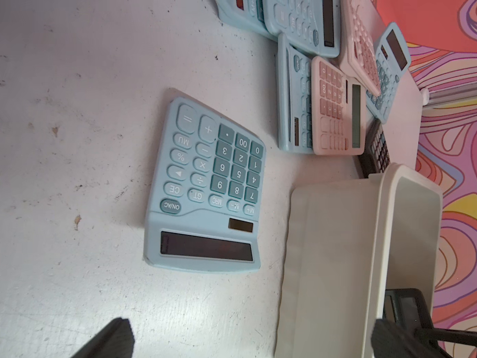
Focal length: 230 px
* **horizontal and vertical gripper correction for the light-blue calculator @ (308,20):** 5.5 centimeters to the right; 14.8 centimeters up.
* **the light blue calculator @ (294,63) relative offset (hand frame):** 3.7 centimeters to the right; 10.3 centimeters up; 26.3 centimeters forward.
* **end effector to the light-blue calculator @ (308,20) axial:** 29.3 centimeters.
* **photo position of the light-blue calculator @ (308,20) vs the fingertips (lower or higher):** Higher.
